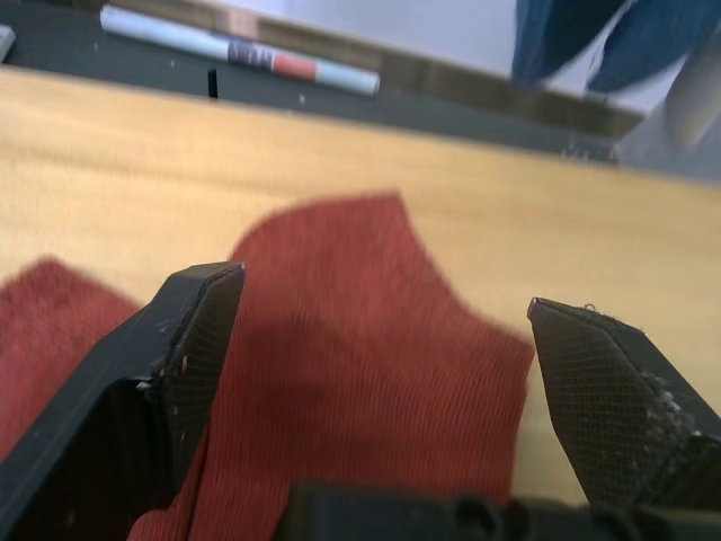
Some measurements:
Tell me if pixel (380, 327) is beyond 11 inches from the camera. Reply YES or NO.
Answer:
NO
Tell me if pixel (578, 329) is nearer to the camera than 2 inches. Reply YES or NO.
Answer:
NO
At what distance from the camera does pixel (563, 330) appear, in inches? Tell me briefly.
Answer:
It's about 3.6 inches away.
Estimate the camera's range to pixel (607, 369). (in inches) Tell me briefly.
Answer:
Close to 3.0 inches.
What's the spatial distance between pixel (607, 369) and pixel (563, 330), in inches? Tell me briefly.
Answer:
They're about 0.6 inches apart.
Which is at a greater distance from the camera, pixel (153, 415) or pixel (361, 255)? Tell me briefly.
Answer:
Probably pixel (361, 255).
Pixel (215, 505) — depth, in inches? Tell me briefly.
Answer:
Maybe 3.7 inches.
